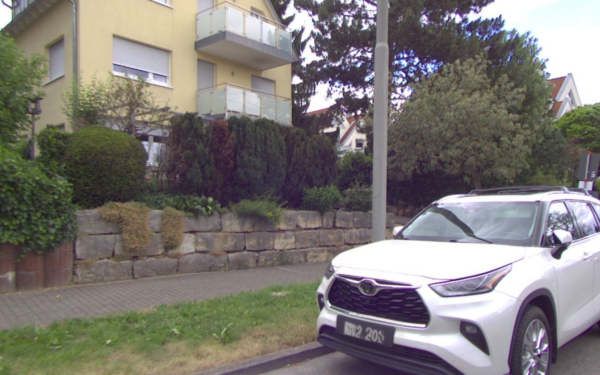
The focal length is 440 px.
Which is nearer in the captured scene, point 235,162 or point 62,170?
point 62,170

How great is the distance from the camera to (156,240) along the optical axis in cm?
831

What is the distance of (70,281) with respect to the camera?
7.24 meters

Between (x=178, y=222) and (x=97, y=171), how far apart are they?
1697 millimetres

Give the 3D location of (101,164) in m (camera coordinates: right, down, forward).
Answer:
(-3.53, -0.39, 7.82)

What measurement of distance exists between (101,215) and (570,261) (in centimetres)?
702

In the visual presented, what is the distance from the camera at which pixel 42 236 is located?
22.4ft

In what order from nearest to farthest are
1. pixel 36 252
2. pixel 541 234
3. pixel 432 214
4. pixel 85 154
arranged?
pixel 541 234 → pixel 432 214 → pixel 36 252 → pixel 85 154

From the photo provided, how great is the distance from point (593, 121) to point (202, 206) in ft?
99.9

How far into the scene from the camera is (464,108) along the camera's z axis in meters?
9.97

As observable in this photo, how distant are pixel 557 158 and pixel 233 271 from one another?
20.1 metres

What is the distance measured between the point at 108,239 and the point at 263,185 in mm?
3708

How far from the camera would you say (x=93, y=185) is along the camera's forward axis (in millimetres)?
7866

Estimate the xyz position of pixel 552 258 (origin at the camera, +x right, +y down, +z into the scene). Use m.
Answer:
(2.24, 0.61, 3.96)

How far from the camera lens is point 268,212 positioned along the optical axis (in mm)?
9642

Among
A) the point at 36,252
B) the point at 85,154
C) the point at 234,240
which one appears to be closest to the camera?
the point at 36,252

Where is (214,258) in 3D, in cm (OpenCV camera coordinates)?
(-176, 140, 900)

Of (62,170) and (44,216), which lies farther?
(62,170)

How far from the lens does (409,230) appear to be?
5.20 metres

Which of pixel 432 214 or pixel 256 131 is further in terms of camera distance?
pixel 256 131

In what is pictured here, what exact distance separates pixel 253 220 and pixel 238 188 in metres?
0.79

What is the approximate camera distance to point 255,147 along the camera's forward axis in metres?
9.87

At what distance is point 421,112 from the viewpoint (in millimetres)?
11629
